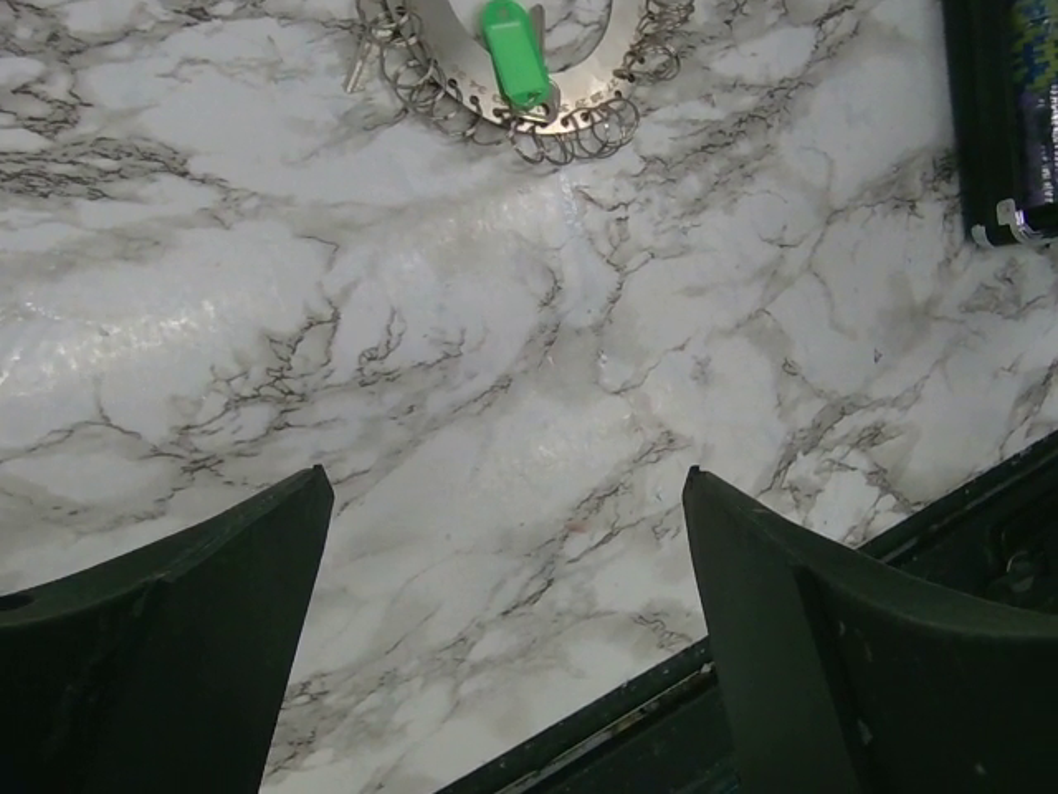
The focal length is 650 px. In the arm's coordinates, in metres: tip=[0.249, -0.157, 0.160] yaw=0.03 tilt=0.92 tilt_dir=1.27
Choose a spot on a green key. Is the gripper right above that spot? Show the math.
Green key: at (513, 40)
Going straight down, the gripper lands at: (388, 440)
Error right in the image ~ 0.053 m
Error up in the image ~ 0.176 m
Image right, in the arm's axes = (cos(yaw), sin(yaw)) = (cos(0.03), sin(0.03)) = (1.000, 0.030)
Image up, in the arm's axes = (-sin(yaw), cos(yaw)) = (-0.030, 1.000)
Move = error right * image right + error up * image up = 0.053 * (1.000, 0.030) + 0.176 * (-0.030, 1.000) = (0.048, 0.178) m
New position = tip + move = (0.249, -0.157) + (0.048, 0.178) = (0.297, 0.021) m
Length of the move = sqrt(0.048**2 + 0.178**2) = 0.184 m
Lined up (within 0.02 m)? 0.184 >= 0.02, so no
